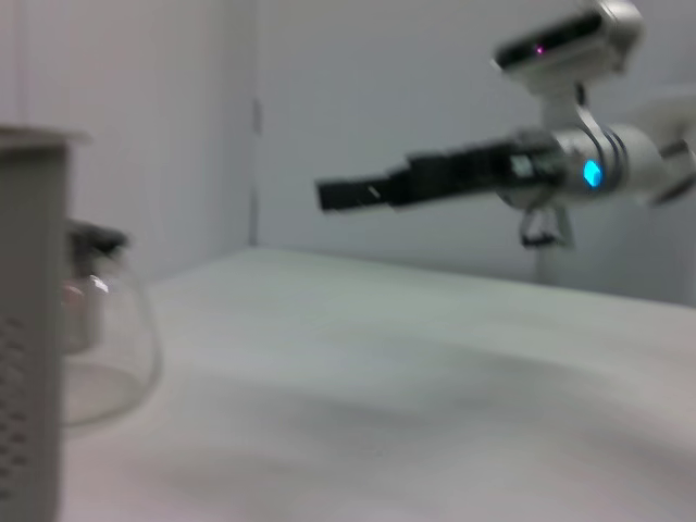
Say the depth of pixel (594, 99). Give it in inches. Roughly is fine. Don't use digits.
=> thirty-three inches
Determine whether pixel (153, 477) or pixel (653, 42) is closer to the camera.
=> pixel (153, 477)
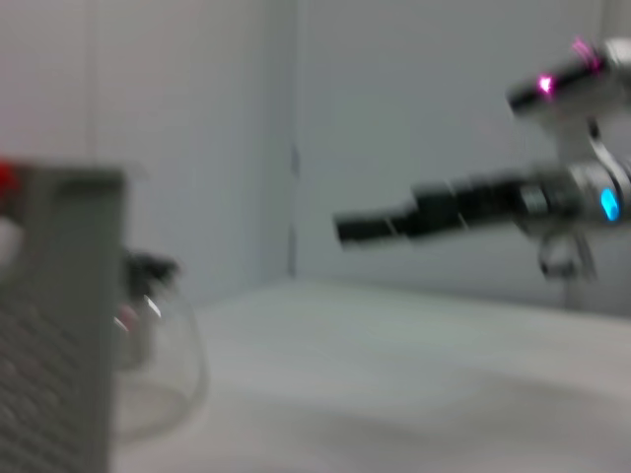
Say the depth of pixel (207, 455). Give it in inches. Roughly is fine. Don't use digits.
=> sixteen inches
Determine whether pixel (384, 442) or pixel (186, 43) is closer to the camera.
=> pixel (384, 442)
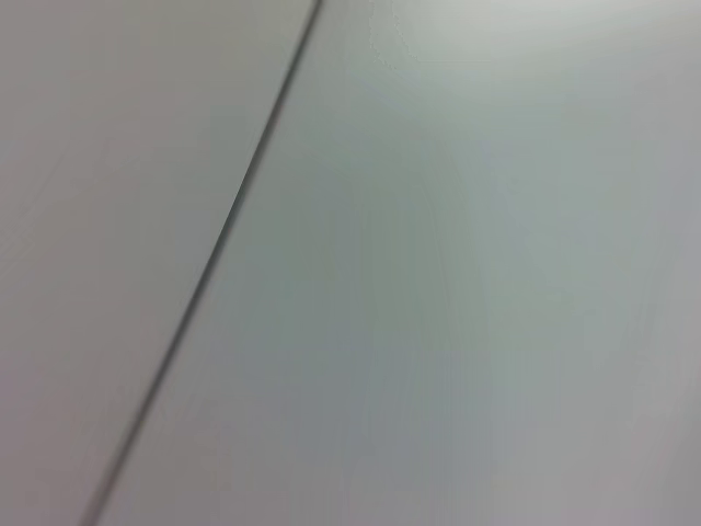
Say the depth of pixel (425, 127). Give it in inches. Roughly is fine. Don't use digits.
=> seventeen inches
Determine whether pixel (680, 289) or pixel (238, 449) is closer to the camera.
=> pixel (238, 449)
